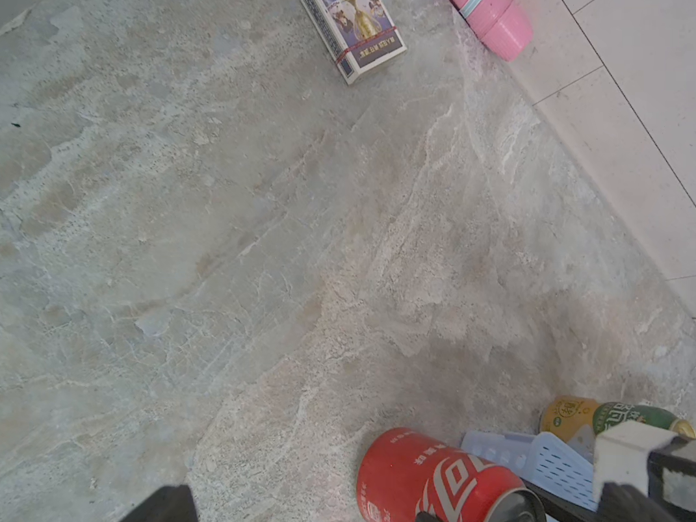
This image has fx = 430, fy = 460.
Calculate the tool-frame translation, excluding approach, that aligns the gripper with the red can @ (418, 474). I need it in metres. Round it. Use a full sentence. To center the red can @ (418, 474) on the tool axis, the gripper moves 0.01 metres to the right and 0.13 metres down.
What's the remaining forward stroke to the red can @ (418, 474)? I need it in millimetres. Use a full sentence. The red can @ (418, 474) lies ahead of the gripper tips, along the gripper axis, by 105 millimetres.
